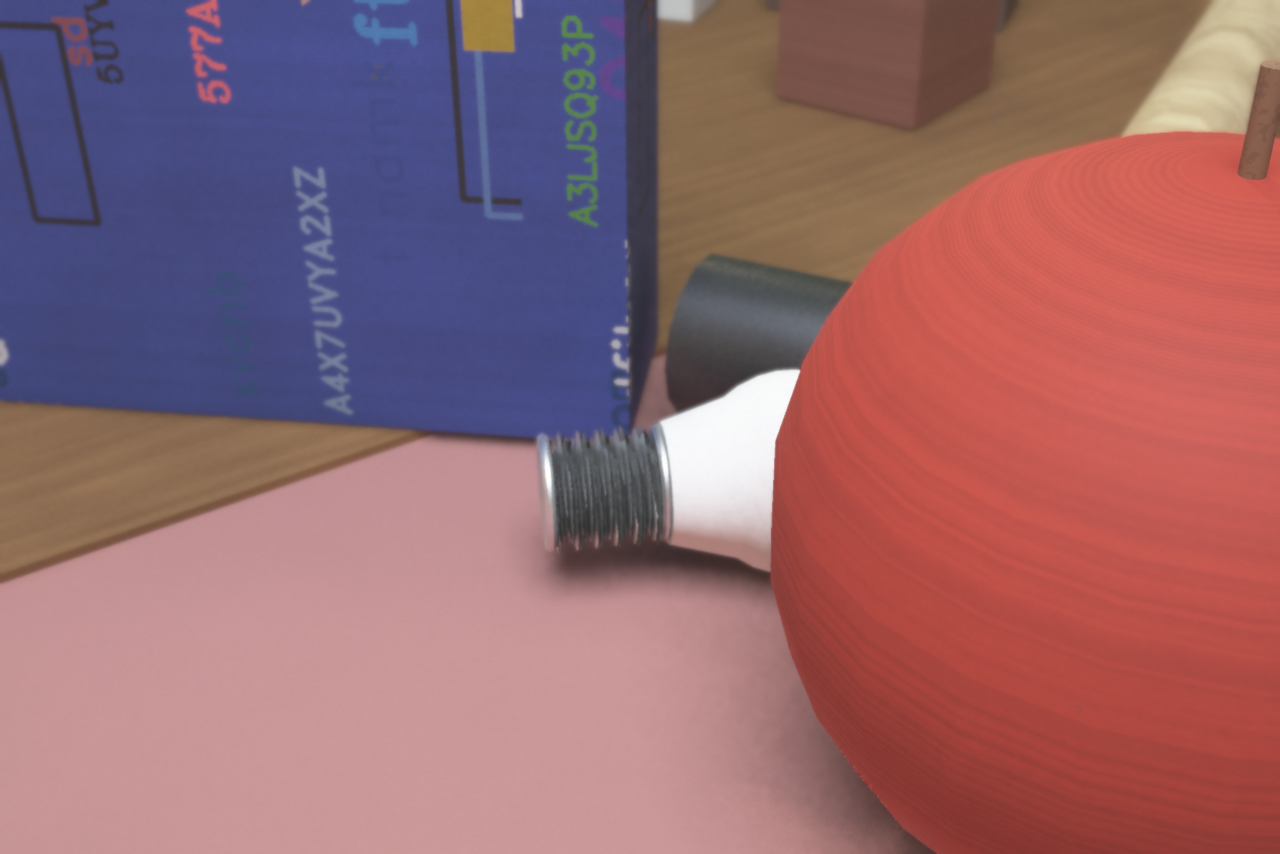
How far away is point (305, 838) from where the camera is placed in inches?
6.84

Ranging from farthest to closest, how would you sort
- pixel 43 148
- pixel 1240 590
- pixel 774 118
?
pixel 774 118
pixel 43 148
pixel 1240 590

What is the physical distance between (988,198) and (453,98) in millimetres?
94

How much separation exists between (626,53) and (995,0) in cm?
19.4

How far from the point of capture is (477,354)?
237 millimetres

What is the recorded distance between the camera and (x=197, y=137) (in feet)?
0.736

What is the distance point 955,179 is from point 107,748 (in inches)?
8.78

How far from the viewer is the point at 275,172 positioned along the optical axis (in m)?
0.225

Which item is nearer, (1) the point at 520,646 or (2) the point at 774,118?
(1) the point at 520,646

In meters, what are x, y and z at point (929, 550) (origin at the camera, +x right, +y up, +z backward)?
(0.025, -0.011, -0.130)

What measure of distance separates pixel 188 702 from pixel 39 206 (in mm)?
87

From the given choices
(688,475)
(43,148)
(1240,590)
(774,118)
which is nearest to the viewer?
(1240,590)

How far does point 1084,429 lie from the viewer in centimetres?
12.3

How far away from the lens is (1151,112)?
304mm

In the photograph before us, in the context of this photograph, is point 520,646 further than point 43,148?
No

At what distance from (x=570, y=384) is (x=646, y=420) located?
2.0 centimetres

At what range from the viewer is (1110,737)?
12.3 centimetres

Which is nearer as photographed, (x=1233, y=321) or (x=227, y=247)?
(x=1233, y=321)

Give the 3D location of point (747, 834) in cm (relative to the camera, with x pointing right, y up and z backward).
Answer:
(1.2, -4.7, -17.4)

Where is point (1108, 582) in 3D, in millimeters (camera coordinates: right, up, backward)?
(37, -12, -120)

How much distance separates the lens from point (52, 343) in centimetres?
24.7

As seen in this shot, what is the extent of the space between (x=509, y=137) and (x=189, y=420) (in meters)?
0.076

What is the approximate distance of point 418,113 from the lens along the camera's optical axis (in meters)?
0.217
